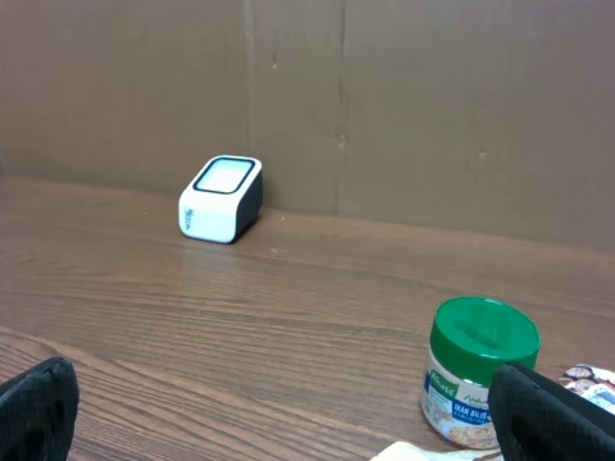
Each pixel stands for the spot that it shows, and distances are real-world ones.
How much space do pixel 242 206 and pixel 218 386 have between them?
0.276 m

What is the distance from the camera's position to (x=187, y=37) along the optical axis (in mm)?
617

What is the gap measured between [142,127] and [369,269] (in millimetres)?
478

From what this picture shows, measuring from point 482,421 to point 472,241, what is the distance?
1.097ft

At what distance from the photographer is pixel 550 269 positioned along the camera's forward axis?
49.6 cm

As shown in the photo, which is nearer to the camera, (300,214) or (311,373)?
(311,373)

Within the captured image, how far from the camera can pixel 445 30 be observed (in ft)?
1.661

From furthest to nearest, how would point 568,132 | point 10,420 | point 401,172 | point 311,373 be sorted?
point 401,172, point 568,132, point 311,373, point 10,420

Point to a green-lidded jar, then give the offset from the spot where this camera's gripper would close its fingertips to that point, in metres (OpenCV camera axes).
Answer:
(479, 372), offset (0.106, 0.050, 0.157)

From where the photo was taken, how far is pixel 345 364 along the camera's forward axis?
35.4 cm

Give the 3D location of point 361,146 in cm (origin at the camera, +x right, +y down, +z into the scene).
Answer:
(7.7, -12.0, 59.7)

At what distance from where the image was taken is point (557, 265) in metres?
0.502

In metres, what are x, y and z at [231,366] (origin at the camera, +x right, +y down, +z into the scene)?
(-0.065, 0.116, 0.352)

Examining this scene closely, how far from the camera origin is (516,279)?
0.476m

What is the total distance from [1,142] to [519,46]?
3.250 feet

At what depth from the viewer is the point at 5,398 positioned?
7.1 cm

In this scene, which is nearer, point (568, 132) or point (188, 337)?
point (188, 337)

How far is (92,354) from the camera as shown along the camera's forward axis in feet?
1.197
